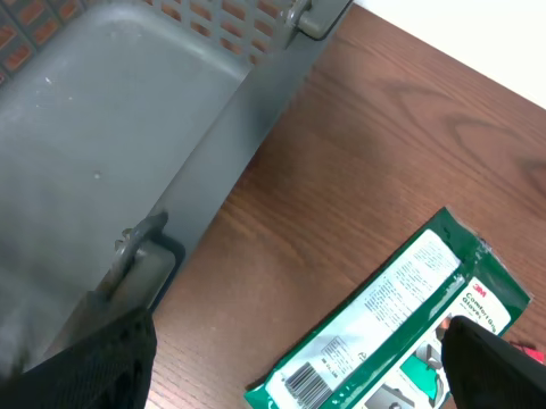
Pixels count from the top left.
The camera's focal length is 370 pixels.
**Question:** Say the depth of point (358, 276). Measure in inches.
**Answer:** 15.4 in.

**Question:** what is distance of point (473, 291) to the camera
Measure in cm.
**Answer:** 37.9 cm.

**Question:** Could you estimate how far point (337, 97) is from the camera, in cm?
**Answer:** 45.2 cm.

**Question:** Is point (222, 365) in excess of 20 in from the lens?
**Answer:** Nope.

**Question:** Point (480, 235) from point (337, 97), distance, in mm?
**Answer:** 239 mm.

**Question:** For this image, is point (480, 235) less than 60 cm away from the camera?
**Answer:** Yep.

